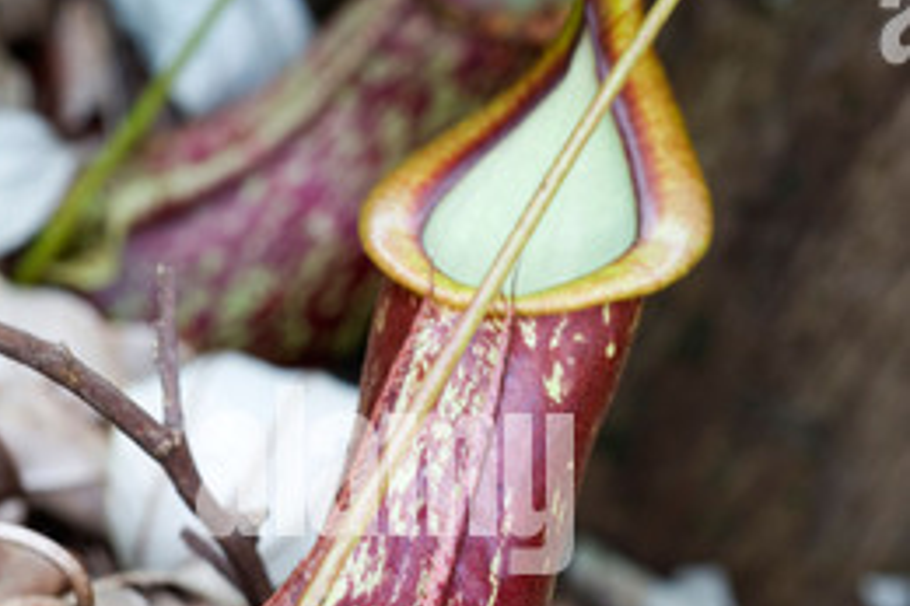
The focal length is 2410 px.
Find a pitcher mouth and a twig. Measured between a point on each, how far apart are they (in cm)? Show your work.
Pitcher mouth: pixel (596, 201), depth ≈ 31.8 cm
Twig: pixel (117, 415), depth ≈ 29.9 cm
Gap across the image ≈ 6.8 cm
Depth gap = 31.8 − 29.9 = 1.9 cm
Straight-line distance = √(gap across the image² + depth gap²) = √(6.8² + 1.9²) = 7.1 cm
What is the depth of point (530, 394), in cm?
29.4
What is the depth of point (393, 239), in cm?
30.6
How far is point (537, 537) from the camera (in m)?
0.296
